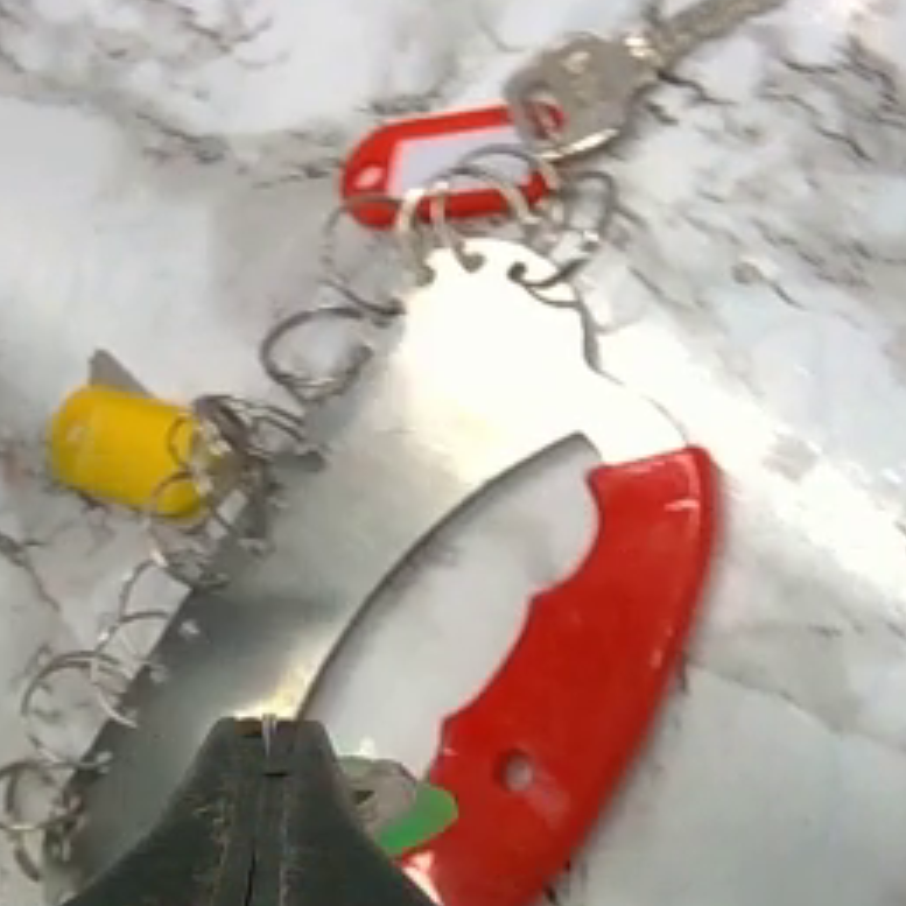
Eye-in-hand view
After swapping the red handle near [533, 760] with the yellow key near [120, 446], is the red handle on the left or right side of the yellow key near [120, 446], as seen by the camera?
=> left
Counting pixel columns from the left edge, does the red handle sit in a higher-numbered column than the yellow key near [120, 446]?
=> yes
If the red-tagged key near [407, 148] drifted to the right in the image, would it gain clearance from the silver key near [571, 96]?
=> no
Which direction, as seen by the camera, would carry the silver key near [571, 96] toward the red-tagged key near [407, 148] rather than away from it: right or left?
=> left
